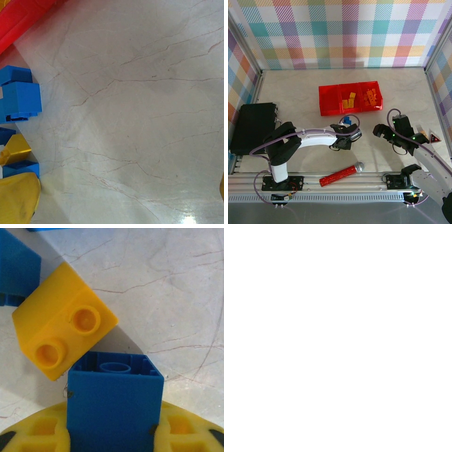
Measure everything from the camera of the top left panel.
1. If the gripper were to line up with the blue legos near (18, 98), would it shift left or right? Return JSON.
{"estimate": "left"}
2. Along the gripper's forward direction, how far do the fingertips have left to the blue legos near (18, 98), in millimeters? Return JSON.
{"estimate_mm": 136}
